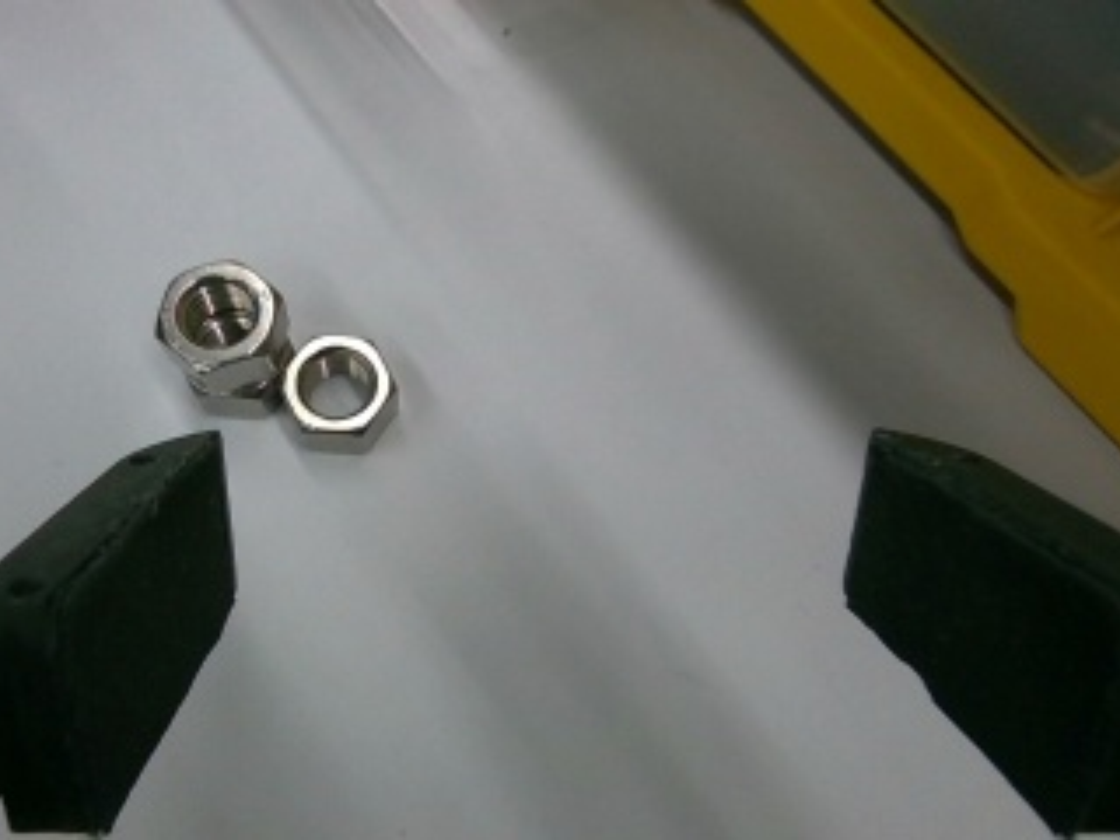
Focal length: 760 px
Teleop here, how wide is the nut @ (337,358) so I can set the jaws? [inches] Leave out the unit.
0.8
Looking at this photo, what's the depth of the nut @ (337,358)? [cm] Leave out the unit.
15.1
